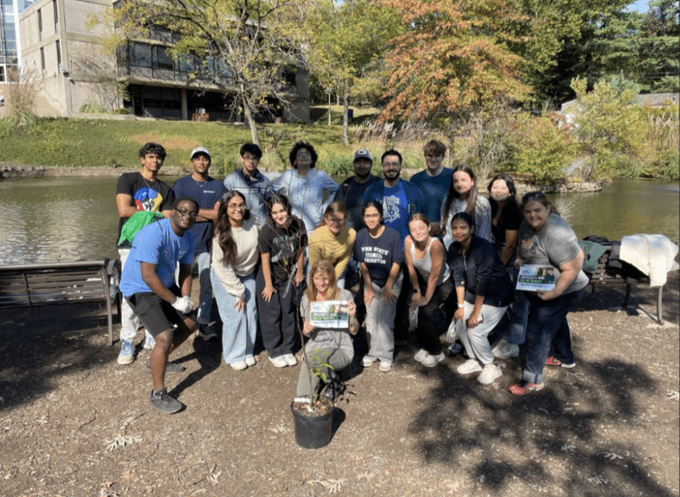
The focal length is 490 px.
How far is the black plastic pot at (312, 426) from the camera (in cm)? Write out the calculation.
Edge pixels: (293, 404), (327, 444)
Physical span ≈ 37.0 cm
Span in the image = √((327 − 293)² + (444 − 404)²) = 52 px
Depth = focal length × physical span ÷ span in the image = 490 × 37.0 ÷ 52 = 348.7 cm
